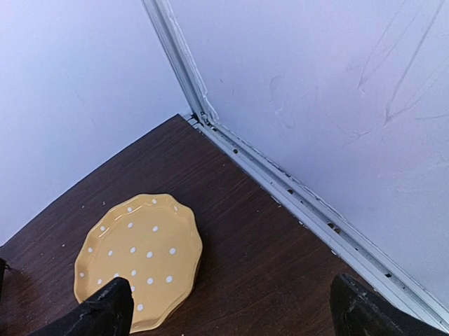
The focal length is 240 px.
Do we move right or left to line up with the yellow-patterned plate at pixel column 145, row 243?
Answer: left
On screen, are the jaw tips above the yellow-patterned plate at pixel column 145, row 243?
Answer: no
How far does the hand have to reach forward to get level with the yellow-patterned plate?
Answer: about 15.9 centimeters
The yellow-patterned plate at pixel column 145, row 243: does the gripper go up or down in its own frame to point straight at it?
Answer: down
